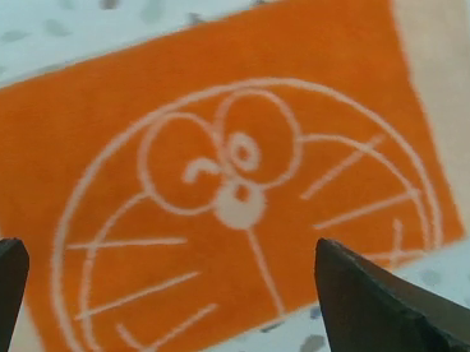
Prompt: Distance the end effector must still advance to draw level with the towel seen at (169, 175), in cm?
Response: 10.2 centimeters.

